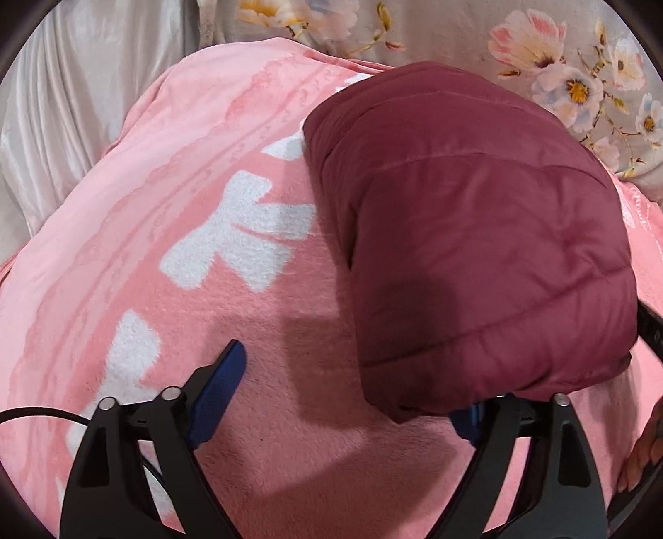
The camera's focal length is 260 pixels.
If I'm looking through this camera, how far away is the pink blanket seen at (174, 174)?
I'd say 8.7 in.
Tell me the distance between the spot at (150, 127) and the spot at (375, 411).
Roughly 18.8 in.
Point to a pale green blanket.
I can't tell, because I don't see any pale green blanket.
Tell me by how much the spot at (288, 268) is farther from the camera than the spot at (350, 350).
Something like 1.2 in.
